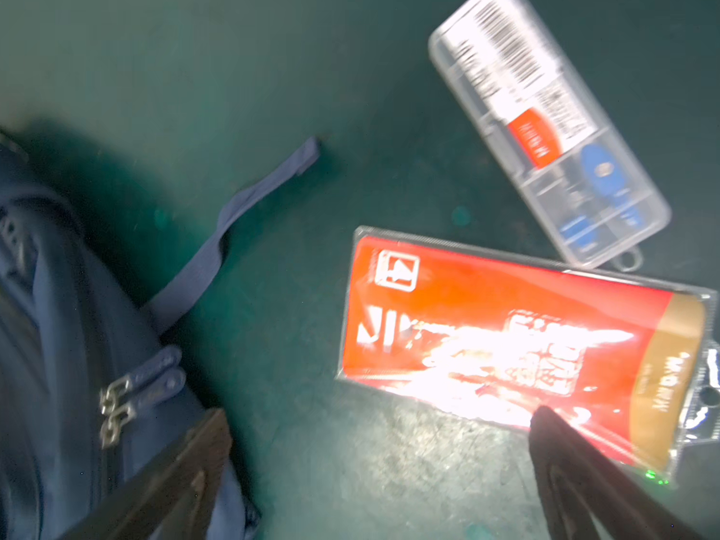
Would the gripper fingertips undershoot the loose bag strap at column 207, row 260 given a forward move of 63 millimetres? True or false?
true
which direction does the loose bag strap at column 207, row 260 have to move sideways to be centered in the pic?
right
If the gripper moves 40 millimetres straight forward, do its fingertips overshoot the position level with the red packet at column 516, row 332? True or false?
false
